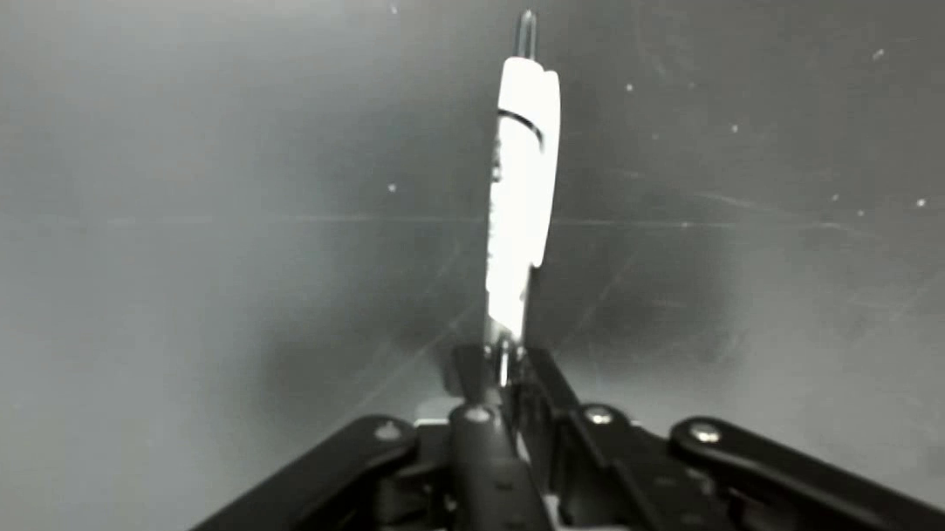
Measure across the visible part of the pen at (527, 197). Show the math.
Real span ~ 1.5 cm
Edges: (491, 195), (552, 200)
Span in pixels = sqrt((552 - 491)**2 + (200 - 195)**2) = 61 px
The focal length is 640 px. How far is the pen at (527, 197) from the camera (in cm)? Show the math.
Depth = focal length * real span / span in pixels = 640 * 1.5 / 61 = 15.7 cm
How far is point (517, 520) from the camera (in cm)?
9.0
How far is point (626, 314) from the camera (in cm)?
17.5
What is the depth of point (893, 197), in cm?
16.6
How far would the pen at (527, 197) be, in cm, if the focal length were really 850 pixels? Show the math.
Depth = focal length * real span / span in pixels = 850 * 1.5 / 61 = 20.9 cm
